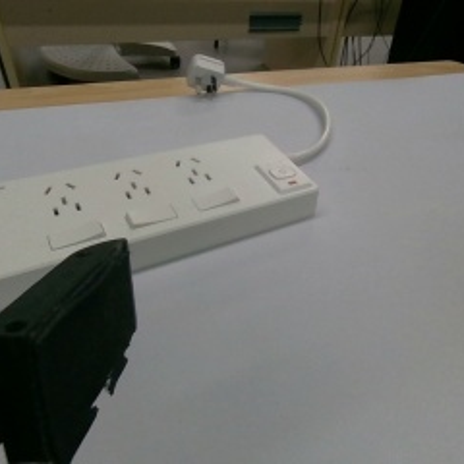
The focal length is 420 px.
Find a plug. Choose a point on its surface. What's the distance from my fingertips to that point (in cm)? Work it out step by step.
Where the fingertips would meet: pixel (302, 260), depth ≈ 11.4 cm
Plug: pixel (205, 70), depth ≈ 43.4 cm
Ahead = object depth - fingertip depth = 43.4 - 11.4 = 32.0 cm
Right of the fingertips ≈ -7.3 cm
Down from the fingertips ≈ -17.5 cm
Total distance = √(ahead² + right² + down²) = √(32.0² + (-7.3)² + (-17.5)²) = 37.2 cm
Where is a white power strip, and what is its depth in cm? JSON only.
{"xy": [182, 200], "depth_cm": 27.7}
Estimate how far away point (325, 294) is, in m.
0.26
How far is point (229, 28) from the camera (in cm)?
147.4
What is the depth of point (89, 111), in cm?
39.9
